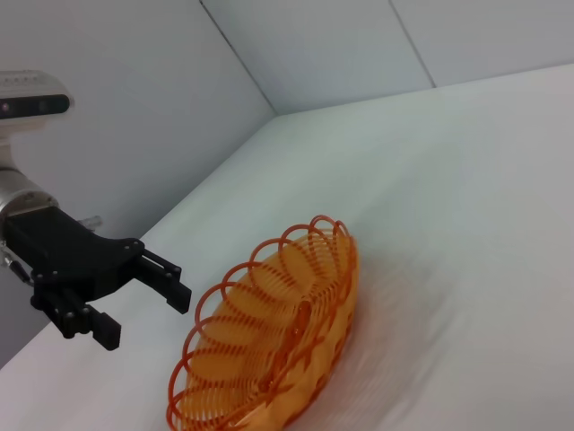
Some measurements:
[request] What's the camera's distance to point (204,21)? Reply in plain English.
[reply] From where the picture was taken, point (204,21) is about 896 mm away.
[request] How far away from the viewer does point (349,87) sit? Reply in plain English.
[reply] The depth of point (349,87) is 735 mm.
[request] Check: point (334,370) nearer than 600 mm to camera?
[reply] Yep.
